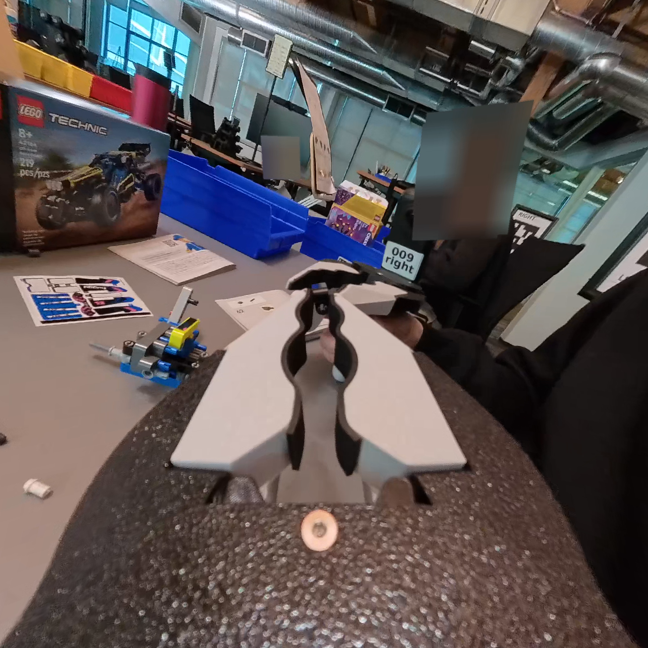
The grey table seen at (x=45, y=394) and the spot at (x=611, y=124) sit about 225.7 in from each other.
The spot at (x=39, y=356) and the half-built model seen at (x=162, y=349) sit about 3.4 in from each other.
The spot at (x=248, y=190) and the spot at (x=594, y=425) sit about 29.1 in from each other.
The spot at (x=45, y=59) and the spot at (x=615, y=291) sit about 86.2 in from each other.
Along the optical axis, the spot at (x=248, y=190) is offset behind the grey table seen at (x=45, y=394) by 20.9 in.
From the lens, the spot at (x=45, y=59) is about 52.2 in away.
